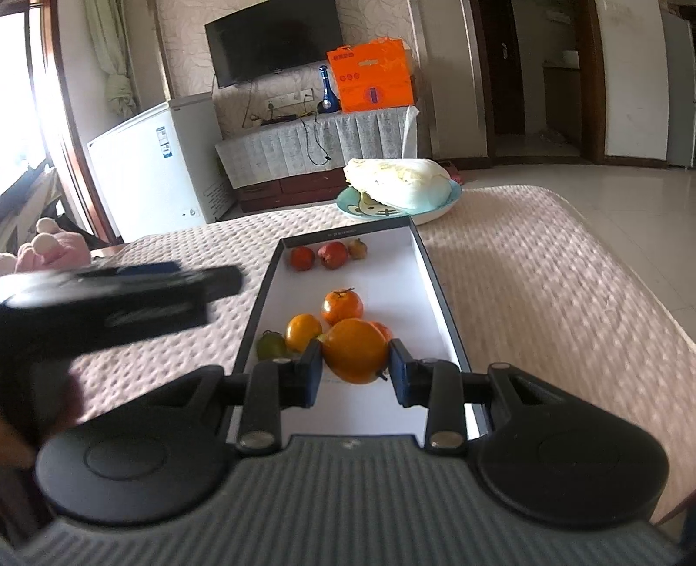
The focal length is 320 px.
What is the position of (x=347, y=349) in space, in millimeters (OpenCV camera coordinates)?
(-3, 33, 128)

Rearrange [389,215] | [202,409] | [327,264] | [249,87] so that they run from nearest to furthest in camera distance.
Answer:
1. [202,409]
2. [327,264]
3. [389,215]
4. [249,87]

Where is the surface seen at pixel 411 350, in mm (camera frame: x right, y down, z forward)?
(50, 72, 272)

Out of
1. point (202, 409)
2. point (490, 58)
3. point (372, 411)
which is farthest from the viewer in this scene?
point (490, 58)

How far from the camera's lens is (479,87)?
175.2cm

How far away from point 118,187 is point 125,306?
90.09 inches

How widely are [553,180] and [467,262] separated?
1965mm

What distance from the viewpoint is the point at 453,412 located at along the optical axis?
0.216ft

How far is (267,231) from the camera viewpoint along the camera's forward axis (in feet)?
1.805

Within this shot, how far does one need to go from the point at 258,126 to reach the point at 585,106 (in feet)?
8.300

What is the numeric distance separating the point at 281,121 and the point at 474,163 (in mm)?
1340

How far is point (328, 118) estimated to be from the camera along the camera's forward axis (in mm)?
1648

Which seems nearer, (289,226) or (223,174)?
(289,226)

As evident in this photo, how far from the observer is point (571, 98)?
213.8 cm

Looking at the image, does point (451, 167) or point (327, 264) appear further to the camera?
point (451, 167)

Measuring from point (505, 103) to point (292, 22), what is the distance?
224.1 centimetres

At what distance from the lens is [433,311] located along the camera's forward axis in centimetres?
31.0

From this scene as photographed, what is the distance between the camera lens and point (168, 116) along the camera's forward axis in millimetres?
1469

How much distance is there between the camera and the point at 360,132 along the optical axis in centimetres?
166.0

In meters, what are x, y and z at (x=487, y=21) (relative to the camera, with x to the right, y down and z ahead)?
(1.319, -2.429, 2.286)

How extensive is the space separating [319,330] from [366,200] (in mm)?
320

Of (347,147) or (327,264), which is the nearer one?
(327,264)

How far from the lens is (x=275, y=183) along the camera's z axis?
190.2 cm
